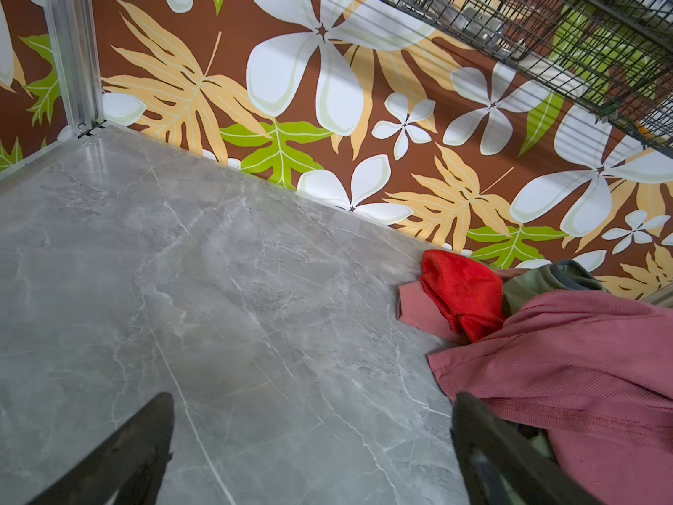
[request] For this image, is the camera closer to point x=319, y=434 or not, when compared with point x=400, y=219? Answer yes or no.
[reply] Yes
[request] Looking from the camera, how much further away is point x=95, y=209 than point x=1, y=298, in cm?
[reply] 9.1
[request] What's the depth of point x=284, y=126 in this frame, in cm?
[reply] 46.4
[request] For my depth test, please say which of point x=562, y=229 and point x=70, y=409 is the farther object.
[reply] point x=562, y=229
